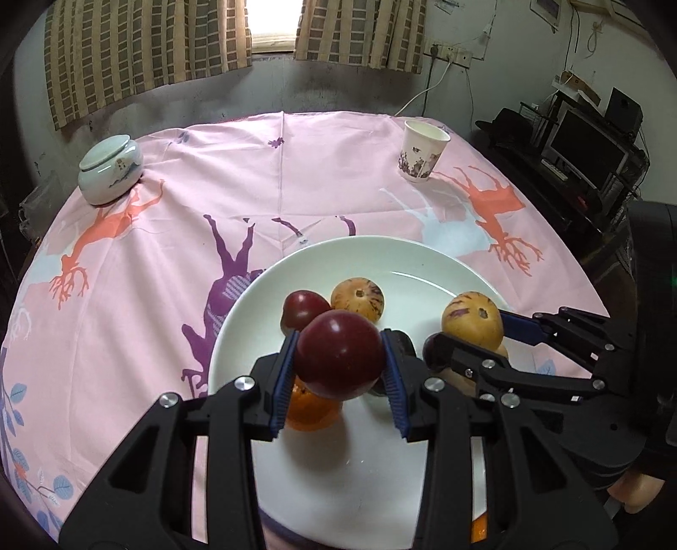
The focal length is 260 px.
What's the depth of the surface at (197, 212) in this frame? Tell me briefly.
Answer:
Approximately 280 mm.
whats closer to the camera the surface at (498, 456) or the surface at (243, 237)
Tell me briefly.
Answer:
I'd say the surface at (498, 456).
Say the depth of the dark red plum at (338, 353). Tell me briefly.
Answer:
The depth is 91 mm.
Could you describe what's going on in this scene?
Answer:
A black gripper with blue pads is holding a round, dark red fruit above a large pale plate with more fruit on it. The plate sits on a table covered with a pink cloth patterned with deer, along with a lidded jar and a cup. Behind it are patterned curtains and a dark desk with a monitor.
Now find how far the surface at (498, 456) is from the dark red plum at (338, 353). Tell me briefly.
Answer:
My estimate is 66 mm.
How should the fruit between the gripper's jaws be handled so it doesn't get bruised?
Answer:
Grip it lightly and lower it slowly.
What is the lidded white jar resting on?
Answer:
The jar is resting on the table covered by the pink patterned cloth.
